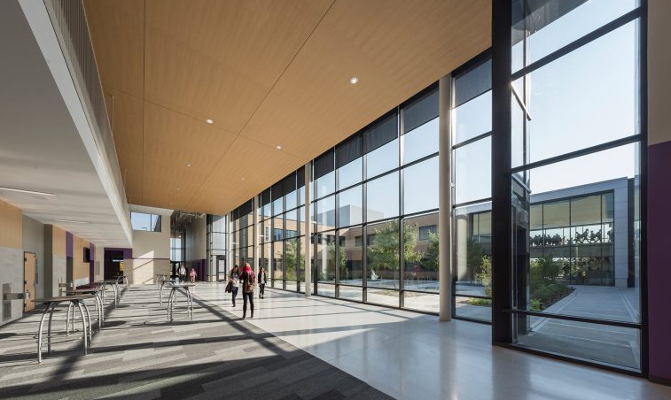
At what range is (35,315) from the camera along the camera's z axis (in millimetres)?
9312

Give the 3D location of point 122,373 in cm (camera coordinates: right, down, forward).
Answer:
(-264, 215, 432)

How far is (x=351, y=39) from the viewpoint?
5.48m

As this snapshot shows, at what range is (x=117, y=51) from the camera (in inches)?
219

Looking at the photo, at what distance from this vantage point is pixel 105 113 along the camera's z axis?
19.5 feet

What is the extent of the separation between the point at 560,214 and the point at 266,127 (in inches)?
259

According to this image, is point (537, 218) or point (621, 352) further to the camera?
point (537, 218)

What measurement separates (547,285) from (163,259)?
94.1 feet

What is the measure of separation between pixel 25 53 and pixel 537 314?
6.53m

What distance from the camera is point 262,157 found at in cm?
1130

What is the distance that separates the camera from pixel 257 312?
9.02m

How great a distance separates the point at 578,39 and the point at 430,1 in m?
2.30

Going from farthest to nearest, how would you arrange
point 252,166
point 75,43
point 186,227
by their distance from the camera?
point 186,227 > point 252,166 > point 75,43

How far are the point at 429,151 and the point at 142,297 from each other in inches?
506

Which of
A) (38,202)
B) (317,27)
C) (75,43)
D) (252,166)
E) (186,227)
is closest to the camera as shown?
(75,43)

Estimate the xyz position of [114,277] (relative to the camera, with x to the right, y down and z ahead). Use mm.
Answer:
(-17577, 6173, 27666)

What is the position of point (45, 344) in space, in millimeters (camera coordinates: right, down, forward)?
(-4876, 2437, 5843)

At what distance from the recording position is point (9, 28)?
2.25 metres

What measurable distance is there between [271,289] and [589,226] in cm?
1384

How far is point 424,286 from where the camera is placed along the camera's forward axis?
339 inches

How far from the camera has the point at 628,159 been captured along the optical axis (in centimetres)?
449

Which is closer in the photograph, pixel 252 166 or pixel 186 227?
pixel 252 166

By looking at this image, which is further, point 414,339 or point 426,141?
point 426,141
